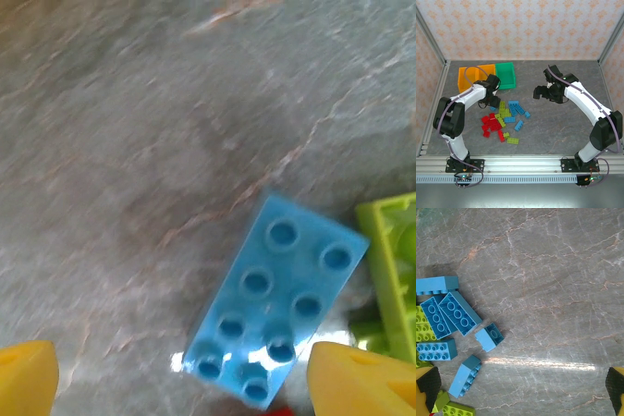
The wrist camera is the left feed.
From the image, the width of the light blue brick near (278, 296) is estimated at 1.2 in.
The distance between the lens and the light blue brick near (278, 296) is 4.2 in.
